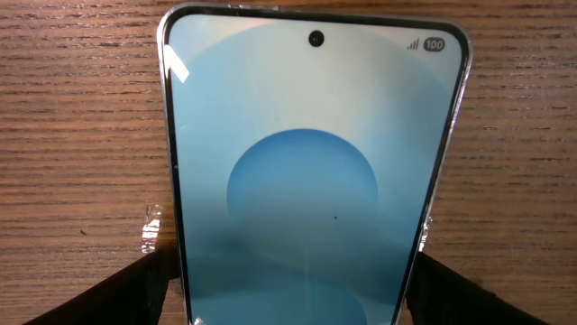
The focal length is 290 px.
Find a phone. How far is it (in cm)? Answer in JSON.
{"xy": [313, 96], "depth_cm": 6.9}
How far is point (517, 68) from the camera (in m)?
0.075
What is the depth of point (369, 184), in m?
0.077
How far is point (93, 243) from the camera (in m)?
0.093
